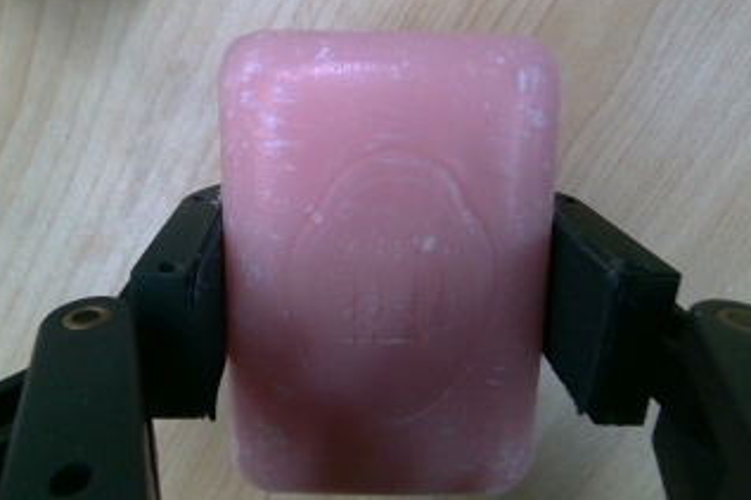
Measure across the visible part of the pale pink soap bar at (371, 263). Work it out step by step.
True size: about 4.8 cm
Edge pixels: (228, 263), (546, 263)
Size in the image = 546 - 228 = 318 px
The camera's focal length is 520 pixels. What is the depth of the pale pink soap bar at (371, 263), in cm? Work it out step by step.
Distance = focal length * true size / size in the image = 520 * 4.8 / 318 = 7.8 cm
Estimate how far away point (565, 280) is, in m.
0.08
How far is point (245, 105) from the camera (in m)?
0.07
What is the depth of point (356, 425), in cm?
8.1
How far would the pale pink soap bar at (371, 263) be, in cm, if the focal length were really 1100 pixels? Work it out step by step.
Distance = focal length * true size / size in the image = 1100 * 4.8 / 318 = 16.6 cm
